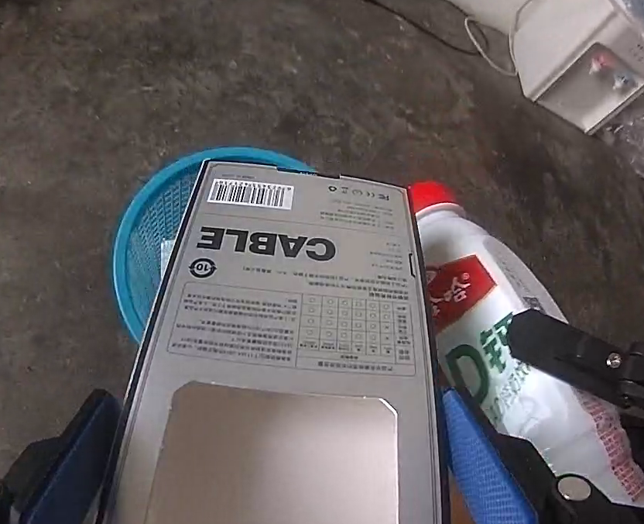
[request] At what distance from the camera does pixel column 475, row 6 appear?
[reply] Along the camera's viewing axis, pixel column 475, row 6 is 45.2 inches out.
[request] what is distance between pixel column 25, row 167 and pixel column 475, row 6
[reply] The distance separating pixel column 25, row 167 and pixel column 475, row 6 is roughly 46.4 inches.
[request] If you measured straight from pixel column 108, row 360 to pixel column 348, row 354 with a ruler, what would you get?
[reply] As the crow flies, pixel column 108, row 360 to pixel column 348, row 354 is 20.2 inches.
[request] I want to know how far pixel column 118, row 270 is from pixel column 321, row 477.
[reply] Pixel column 118, row 270 and pixel column 321, row 477 sit about 13.2 inches from each other.
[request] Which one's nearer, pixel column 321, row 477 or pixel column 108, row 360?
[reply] Comparing pixel column 321, row 477 and pixel column 108, row 360, the smaller distance from the camera belongs to pixel column 321, row 477.
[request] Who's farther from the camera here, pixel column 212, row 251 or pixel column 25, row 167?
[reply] Of pixel column 212, row 251 and pixel column 25, row 167, the one with the larger depth is pixel column 25, row 167.
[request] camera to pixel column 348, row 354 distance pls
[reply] Looking through the camera, pixel column 348, row 354 is about 4.6 inches away.
